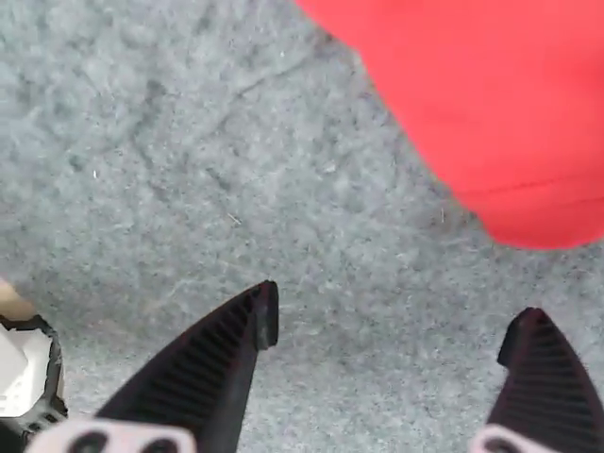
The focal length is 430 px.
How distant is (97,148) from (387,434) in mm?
226

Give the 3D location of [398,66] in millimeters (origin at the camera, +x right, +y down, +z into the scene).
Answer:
(37, -56, 155)

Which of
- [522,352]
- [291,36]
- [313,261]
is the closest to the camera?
[522,352]

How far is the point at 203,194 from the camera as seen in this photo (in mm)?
191

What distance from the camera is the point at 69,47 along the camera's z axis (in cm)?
16.5

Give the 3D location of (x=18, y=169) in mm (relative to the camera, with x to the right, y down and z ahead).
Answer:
(-123, -23, 190)

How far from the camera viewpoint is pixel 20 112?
0.179 meters

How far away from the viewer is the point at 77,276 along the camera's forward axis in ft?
0.709

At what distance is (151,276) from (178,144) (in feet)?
0.236

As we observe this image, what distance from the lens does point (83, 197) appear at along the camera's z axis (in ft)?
0.641

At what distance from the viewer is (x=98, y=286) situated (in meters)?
0.218

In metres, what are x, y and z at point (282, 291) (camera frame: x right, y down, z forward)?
(-0.007, 0.034, 0.214)

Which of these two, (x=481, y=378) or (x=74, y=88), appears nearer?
(x=74, y=88)

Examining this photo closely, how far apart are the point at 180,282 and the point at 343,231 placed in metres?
0.086

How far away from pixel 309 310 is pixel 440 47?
0.440ft

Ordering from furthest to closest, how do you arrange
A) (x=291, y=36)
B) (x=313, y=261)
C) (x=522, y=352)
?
(x=313, y=261) → (x=291, y=36) → (x=522, y=352)

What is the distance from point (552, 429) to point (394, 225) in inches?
4.75

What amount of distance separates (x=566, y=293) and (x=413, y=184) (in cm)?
9.5

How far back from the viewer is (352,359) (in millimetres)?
233

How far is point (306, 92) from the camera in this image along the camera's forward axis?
0.167 m

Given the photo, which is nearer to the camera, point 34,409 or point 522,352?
point 522,352

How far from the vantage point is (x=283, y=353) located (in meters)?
0.234

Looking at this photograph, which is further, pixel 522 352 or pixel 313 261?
pixel 313 261
